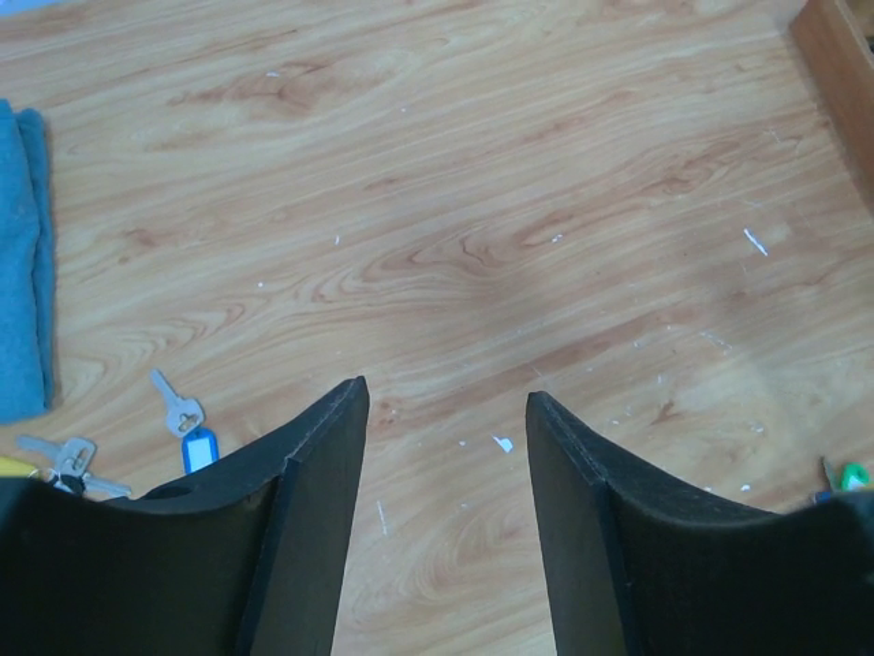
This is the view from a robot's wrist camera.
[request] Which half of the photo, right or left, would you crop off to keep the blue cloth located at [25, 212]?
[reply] right
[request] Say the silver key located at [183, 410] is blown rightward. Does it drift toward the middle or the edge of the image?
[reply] the middle
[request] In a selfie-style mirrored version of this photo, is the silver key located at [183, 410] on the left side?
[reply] no
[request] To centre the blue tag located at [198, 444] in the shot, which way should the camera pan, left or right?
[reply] left
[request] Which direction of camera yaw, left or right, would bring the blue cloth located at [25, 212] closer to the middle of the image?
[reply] left
